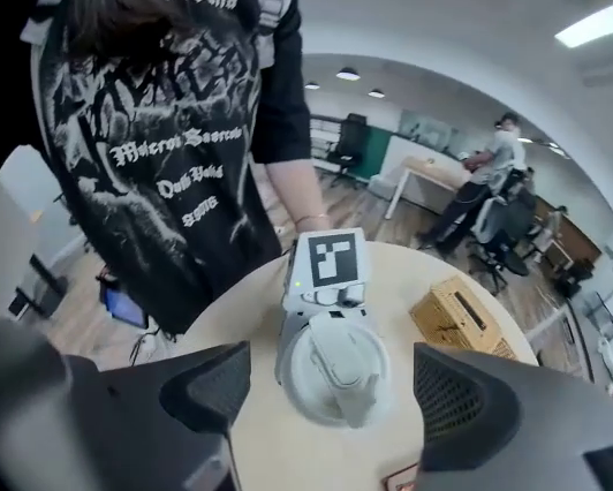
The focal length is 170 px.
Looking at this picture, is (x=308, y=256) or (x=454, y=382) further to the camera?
(x=308, y=256)

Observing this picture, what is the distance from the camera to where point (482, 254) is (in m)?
1.82

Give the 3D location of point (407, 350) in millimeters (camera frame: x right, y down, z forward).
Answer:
(206, 219, 286)

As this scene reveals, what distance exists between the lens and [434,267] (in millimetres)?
484

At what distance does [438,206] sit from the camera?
8.014 feet

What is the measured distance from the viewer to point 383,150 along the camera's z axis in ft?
8.55

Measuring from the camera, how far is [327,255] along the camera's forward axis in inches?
6.85

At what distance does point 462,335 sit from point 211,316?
48.8cm

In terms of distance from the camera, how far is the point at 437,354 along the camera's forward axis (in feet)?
0.17

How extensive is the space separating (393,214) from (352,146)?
4.740ft

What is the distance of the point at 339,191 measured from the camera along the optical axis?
8.697 ft

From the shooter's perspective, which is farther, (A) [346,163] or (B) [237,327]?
(A) [346,163]

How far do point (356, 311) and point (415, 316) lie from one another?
247 millimetres

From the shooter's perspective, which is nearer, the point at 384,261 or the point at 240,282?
the point at 240,282

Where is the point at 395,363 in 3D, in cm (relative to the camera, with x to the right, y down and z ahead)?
(17.0, 23.1, 26.8)

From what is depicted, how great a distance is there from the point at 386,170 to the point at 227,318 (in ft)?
10.48

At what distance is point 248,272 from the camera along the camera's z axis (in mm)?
400

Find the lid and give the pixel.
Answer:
(332, 357)
